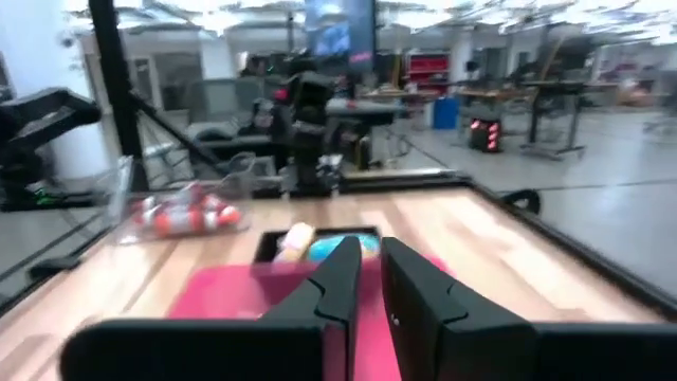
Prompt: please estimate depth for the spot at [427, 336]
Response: 0.07 metres.

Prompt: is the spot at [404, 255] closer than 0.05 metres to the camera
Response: No.

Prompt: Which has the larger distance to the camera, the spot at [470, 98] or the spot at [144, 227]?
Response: The spot at [470, 98].

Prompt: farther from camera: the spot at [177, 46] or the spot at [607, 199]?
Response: The spot at [177, 46].

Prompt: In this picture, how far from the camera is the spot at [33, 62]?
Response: 3.43 metres.

